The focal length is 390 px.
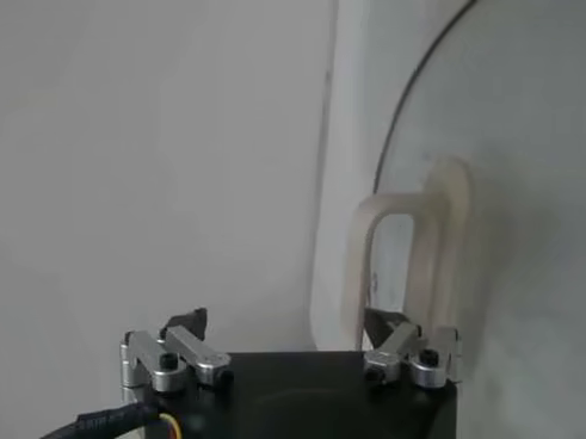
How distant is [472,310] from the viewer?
195 millimetres

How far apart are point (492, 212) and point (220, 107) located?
1.183 feet

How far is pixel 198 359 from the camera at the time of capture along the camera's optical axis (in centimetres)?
15.4

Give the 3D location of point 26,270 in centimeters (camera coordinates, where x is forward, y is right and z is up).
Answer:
(49.0, -35.2, -6.7)

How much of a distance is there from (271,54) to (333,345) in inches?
13.39

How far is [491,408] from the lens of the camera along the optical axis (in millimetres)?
183

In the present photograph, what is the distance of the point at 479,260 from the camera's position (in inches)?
7.53

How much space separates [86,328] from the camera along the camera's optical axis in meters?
0.531

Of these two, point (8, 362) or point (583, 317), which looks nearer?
point (583, 317)

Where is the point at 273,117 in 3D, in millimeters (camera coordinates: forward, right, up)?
(482, -24, 125)

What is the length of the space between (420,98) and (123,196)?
0.377 m

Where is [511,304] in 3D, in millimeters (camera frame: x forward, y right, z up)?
(171, 92, -36)

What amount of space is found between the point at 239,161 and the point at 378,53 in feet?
0.738

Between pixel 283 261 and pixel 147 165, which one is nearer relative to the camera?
pixel 147 165

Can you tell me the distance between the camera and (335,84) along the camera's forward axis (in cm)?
44.7

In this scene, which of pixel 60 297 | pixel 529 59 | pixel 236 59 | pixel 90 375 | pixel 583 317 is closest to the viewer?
pixel 583 317

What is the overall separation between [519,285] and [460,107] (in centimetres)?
9.5

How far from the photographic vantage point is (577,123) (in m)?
0.143

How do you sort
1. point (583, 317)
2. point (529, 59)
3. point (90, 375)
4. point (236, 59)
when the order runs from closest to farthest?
1. point (583, 317)
2. point (529, 59)
3. point (236, 59)
4. point (90, 375)

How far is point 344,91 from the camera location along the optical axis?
41.6cm

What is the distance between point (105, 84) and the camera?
43.9 cm

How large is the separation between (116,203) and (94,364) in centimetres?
25.1

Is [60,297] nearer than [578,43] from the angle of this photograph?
No
